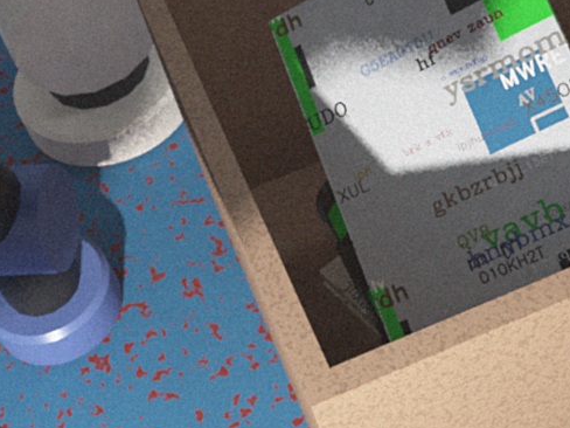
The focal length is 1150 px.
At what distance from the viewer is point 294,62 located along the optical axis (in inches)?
24.23

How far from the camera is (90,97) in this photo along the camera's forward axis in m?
0.82

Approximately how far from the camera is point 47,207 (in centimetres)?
66.1

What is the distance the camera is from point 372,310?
65.9cm

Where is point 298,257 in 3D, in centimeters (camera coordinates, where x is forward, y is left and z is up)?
(75.5, -0.9, -2.9)

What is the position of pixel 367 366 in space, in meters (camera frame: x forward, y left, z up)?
(0.455, -0.033, -0.060)

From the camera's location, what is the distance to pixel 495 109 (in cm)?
56.6

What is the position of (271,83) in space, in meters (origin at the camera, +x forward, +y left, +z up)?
(0.726, 0.009, 0.083)

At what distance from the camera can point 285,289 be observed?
48.3cm

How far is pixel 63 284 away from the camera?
2.353 ft

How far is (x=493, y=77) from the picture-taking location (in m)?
0.57

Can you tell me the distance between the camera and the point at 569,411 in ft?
1.76
